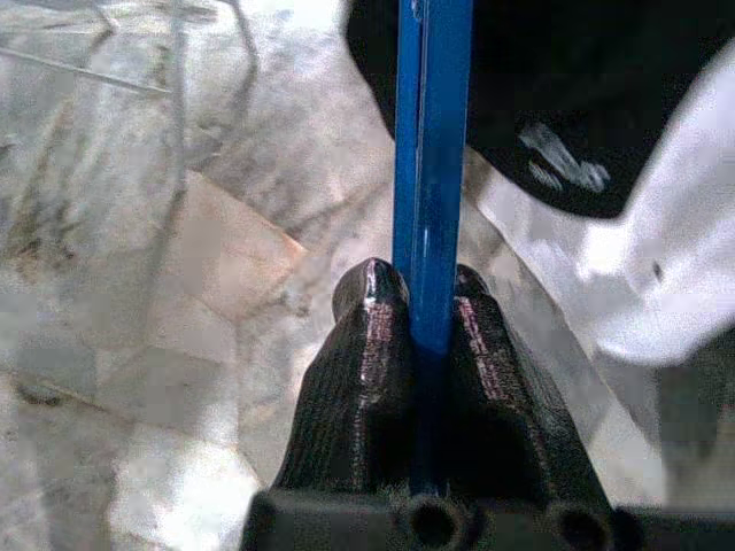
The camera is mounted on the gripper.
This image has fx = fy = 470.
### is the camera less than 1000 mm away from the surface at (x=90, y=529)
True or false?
true

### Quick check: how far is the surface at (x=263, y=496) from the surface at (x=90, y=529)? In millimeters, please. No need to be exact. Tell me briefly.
approx 814 mm

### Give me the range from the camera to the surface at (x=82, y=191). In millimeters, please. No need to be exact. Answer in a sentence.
It's roughly 927 mm from the lens.

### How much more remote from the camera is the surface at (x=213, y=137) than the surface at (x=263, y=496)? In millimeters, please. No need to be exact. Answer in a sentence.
That's about 962 mm.

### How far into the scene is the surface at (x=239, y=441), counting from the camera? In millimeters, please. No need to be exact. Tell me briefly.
Depth: 742 mm.

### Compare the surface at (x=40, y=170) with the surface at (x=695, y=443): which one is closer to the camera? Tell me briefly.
Should be the surface at (x=695, y=443).

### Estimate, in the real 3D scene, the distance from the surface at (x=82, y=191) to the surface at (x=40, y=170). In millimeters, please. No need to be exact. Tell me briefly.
~105 mm

